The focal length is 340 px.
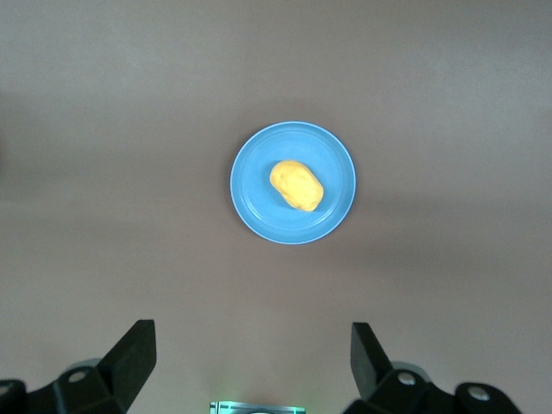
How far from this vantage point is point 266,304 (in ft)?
2.004

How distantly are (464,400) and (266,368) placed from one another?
0.616 m

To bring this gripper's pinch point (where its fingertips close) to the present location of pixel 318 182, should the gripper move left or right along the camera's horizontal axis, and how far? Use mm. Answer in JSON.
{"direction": "right", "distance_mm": 73}

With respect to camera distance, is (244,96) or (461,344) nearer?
(244,96)

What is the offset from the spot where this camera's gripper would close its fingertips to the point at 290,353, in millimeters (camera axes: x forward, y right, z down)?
(476, 34, 219)

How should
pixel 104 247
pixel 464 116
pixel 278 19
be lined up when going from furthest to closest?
pixel 104 247 → pixel 464 116 → pixel 278 19

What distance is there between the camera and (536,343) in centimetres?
63.1

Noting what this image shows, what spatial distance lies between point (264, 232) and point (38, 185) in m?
0.385

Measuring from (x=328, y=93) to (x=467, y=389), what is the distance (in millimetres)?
478

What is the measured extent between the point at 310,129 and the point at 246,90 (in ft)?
0.378

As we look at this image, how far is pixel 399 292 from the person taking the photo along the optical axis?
1.985ft

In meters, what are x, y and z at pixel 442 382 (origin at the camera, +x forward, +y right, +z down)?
(0.656, 0.325, 0.346)

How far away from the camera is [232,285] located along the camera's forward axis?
0.601 metres

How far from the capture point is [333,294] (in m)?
0.606

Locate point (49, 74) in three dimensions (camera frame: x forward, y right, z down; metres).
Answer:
(0.507, -0.351, -0.205)

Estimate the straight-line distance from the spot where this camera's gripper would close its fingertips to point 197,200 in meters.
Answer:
0.421

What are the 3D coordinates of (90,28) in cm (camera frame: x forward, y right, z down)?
(49.0, -27.9, -26.8)

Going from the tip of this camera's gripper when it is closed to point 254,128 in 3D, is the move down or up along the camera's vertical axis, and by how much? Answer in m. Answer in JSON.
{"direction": "up", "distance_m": 0.185}

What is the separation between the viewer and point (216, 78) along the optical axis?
50.9 cm

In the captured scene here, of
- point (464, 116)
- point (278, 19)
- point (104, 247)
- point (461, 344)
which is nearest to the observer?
point (278, 19)

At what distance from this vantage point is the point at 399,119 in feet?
1.724

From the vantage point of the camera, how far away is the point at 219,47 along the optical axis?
49.7cm

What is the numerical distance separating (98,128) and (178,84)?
148 millimetres

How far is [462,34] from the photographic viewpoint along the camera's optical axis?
49.4cm

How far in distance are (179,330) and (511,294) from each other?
0.618m

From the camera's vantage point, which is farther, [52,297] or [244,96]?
[52,297]

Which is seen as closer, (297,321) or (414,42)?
(414,42)
